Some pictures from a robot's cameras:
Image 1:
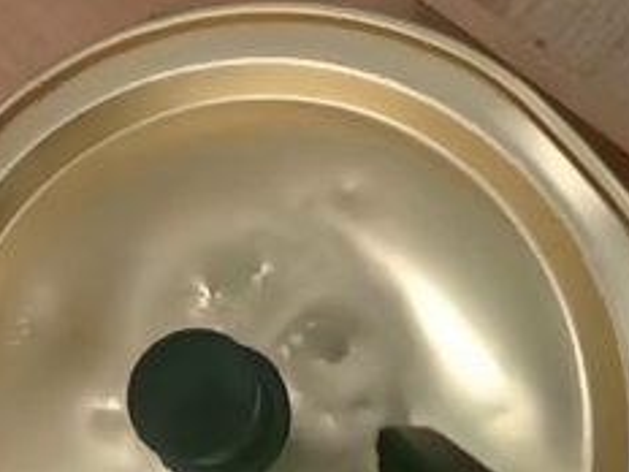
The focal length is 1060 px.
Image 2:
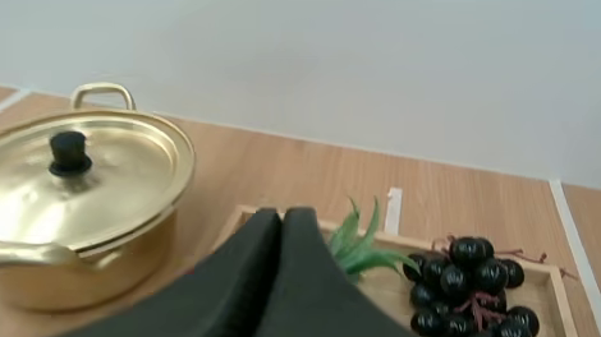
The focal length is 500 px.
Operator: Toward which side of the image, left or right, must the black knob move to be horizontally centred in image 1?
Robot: right
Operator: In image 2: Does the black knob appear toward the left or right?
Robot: left
